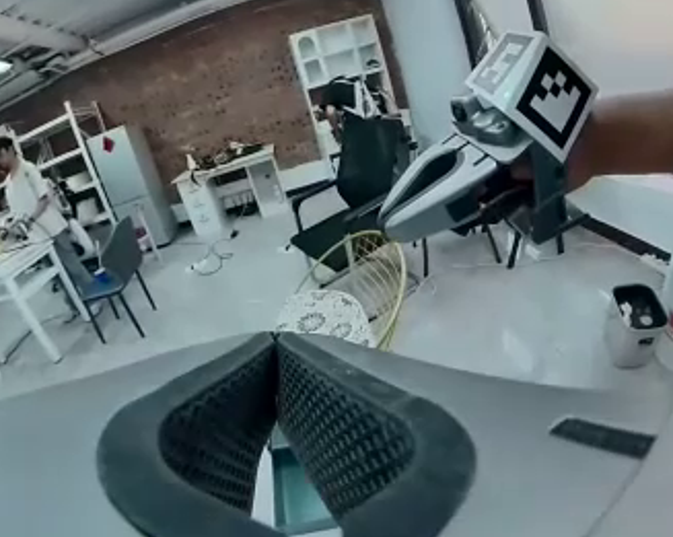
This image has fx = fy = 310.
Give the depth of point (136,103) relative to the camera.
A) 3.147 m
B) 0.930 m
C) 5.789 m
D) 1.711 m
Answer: A
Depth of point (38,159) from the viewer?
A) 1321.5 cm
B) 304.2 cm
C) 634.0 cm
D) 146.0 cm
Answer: B
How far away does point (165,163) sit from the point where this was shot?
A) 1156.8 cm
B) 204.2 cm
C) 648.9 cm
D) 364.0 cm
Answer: D
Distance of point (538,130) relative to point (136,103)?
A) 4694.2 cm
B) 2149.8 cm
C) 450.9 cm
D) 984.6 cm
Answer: C
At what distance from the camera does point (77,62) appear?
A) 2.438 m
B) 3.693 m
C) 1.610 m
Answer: A
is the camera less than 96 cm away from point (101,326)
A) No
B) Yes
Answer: A
